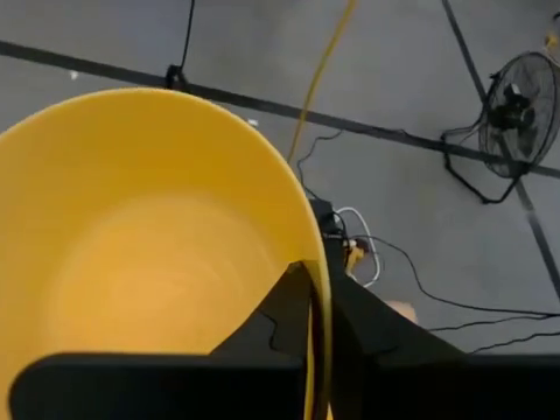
Point to a yellow mini bowl, then give the depth in m. It may not be in the frame, in which case answer "None". Answer: <117, 268>, 0.143 m
From the camera, how far is point <232, 215> (m)? Answer: 0.142 m.
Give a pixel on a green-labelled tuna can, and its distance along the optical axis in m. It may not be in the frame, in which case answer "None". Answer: None
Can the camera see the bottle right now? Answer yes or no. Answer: No.
